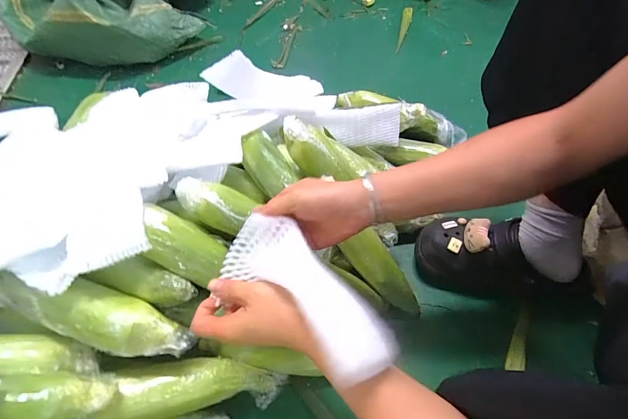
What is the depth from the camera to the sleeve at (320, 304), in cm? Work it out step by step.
Opposite edges: (238, 232), (389, 367)
Real span across the line of sight ≈ 18.8 cm
Span in pixels = √((389 − 238)² + (367 − 232)²) = 203 px
Focal length ≈ 350 px
Depth = focal length × real span ÷ span in pixels = 350 × 18.8 ÷ 203 = 32.4 cm
